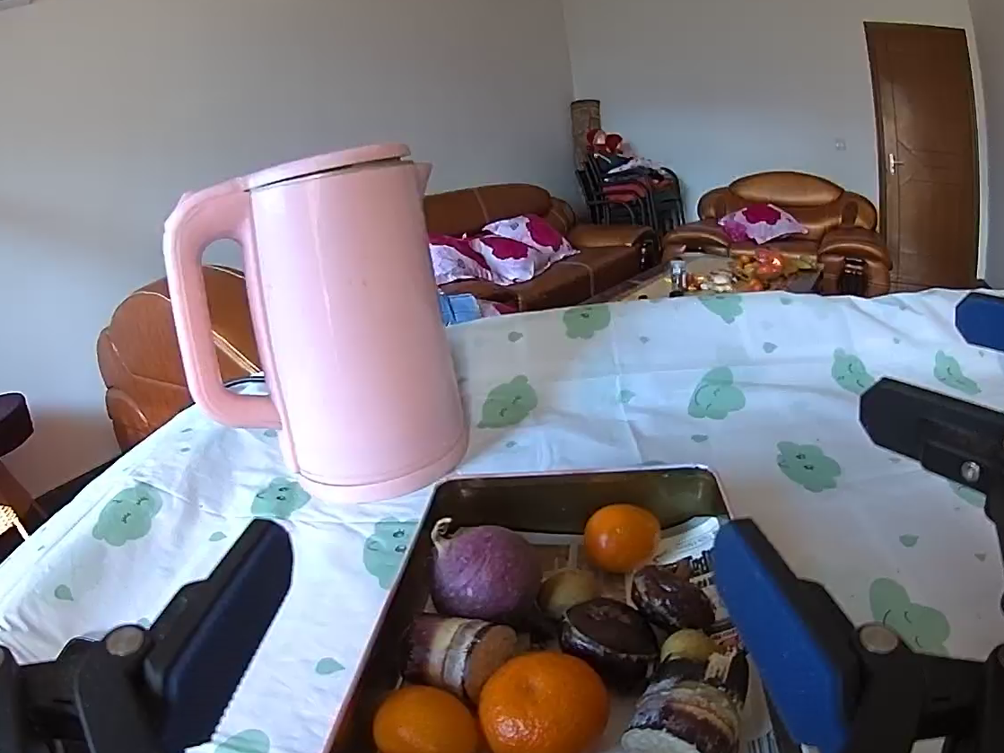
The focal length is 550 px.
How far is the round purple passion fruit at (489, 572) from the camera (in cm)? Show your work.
True size ≈ 4.7 cm
Endpoints: (433, 564), (541, 581)
Apparent size = √((541 - 433)² + (581 - 564)²) = 109 px
Distance from the camera = focal length · true size / apparent size = 550 · 4.7 / 109 = 23.7 cm
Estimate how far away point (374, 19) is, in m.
2.70
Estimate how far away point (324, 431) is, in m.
0.35
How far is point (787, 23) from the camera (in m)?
3.19
